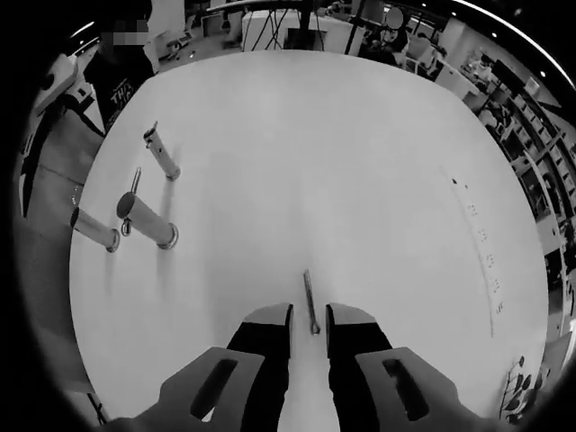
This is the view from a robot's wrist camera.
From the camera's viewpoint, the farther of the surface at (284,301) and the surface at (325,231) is the surface at (325,231).
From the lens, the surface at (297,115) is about nine inches away.
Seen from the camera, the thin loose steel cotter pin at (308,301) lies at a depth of five inches.
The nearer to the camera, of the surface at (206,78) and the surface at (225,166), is the surface at (225,166).
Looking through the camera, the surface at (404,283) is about six inches away.
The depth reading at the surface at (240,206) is six inches.
